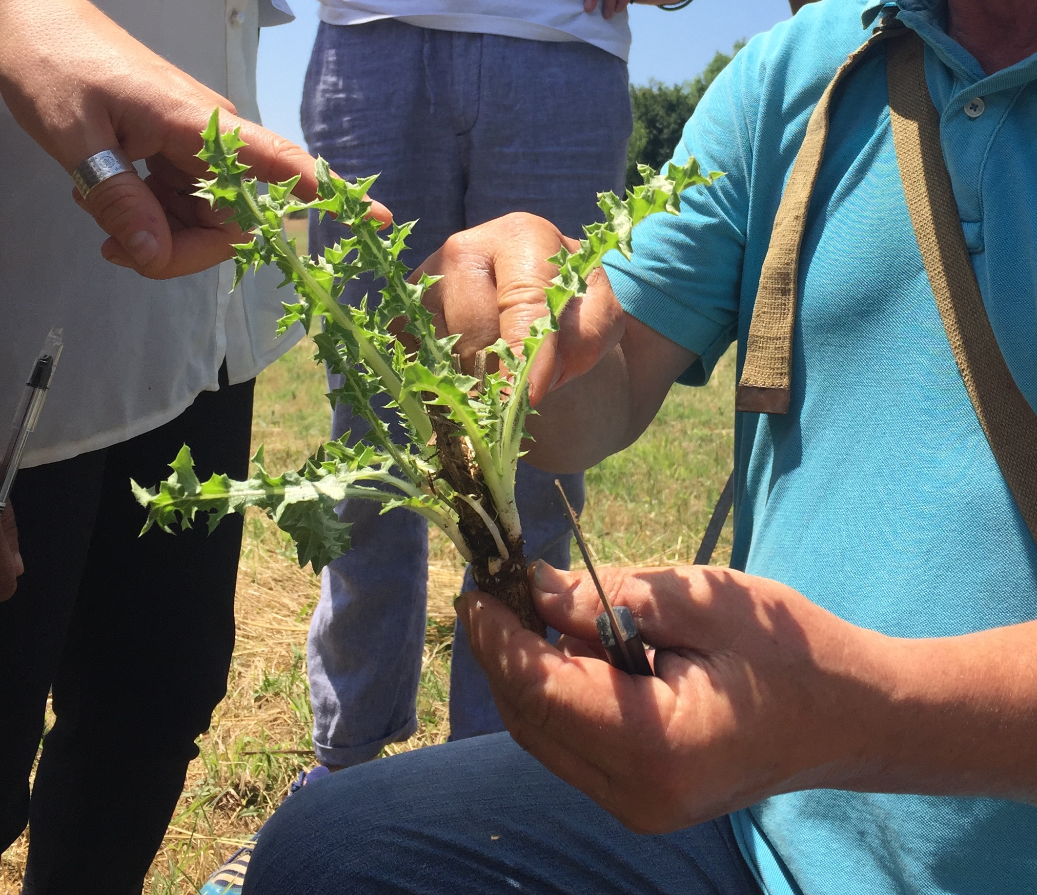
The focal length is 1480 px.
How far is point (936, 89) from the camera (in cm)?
95.5
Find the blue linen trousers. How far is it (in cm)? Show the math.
Position in the image: (452, 185)
Edges: (375, 755), (483, 34)
Apparent size = √((483 − 375)² + (755 − 34)²) = 729 px
Real size ≈ 74.2 cm
Depth = focal length × real size / apparent size = 1480 × 74.2 / 729 = 150.6 cm
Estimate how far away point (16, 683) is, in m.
1.068
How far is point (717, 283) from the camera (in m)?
1.059
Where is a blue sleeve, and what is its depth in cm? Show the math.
Position in the image: (701, 232)
Edges: (682, 382), (751, 43)
Apparent size = √((751 − 682)² + (382 − 43)²) = 346 px
Real size ≈ 24.6 cm
Depth = focal length × real size / apparent size = 1480 × 24.6 / 346 = 105.2 cm
